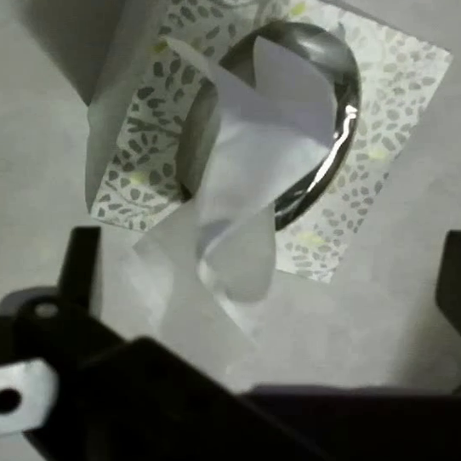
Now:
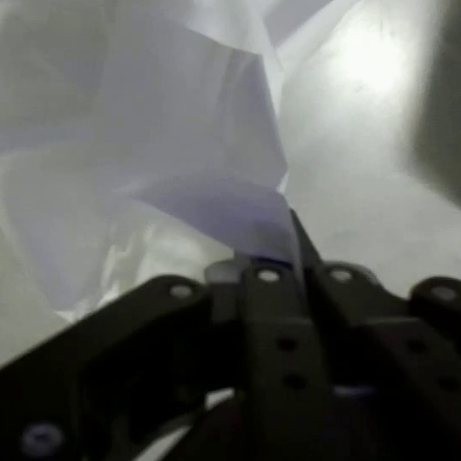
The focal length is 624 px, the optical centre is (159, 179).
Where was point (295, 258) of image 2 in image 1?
on the gripper
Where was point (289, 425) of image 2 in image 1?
on the gripper
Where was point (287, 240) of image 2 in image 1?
on the gripper
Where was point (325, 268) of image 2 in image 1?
on the gripper
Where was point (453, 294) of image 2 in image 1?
on the gripper
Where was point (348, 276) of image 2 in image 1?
on the gripper
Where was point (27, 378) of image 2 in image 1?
on the gripper
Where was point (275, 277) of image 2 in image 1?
on the gripper
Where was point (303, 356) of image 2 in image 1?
on the gripper
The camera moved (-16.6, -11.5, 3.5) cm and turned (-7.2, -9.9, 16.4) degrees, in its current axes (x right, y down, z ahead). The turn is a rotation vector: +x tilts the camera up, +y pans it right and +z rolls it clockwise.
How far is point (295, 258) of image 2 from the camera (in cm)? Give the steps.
Match in image 1: it moves with the camera, so can't triangulate
Depth by eye ~ 13.8 cm
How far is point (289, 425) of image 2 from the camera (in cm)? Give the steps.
Match in image 1: it moves with the camera, so can't triangulate
Depth by eye ~ 7.8 cm
